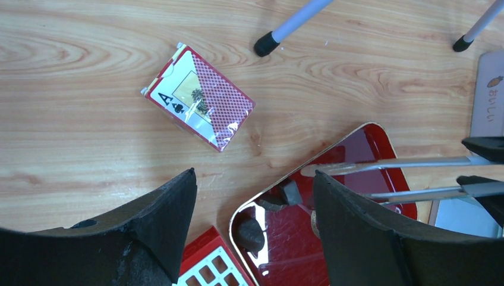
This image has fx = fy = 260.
[request] On the image's horizontal axis, does the chocolate at pixel column 290, row 192 fall left or right of the card pack at pixel column 202, row 107?
[reply] Right
[request] On screen, must the card pack at pixel column 202, row 107 move down or up to reach the chocolate at pixel column 290, row 192?
[reply] Down
[request] Would the fingertips go beyond being level with the card pack at pixel column 202, row 107 if the gripper moved 6 cm the way it points?
[reply] Nope
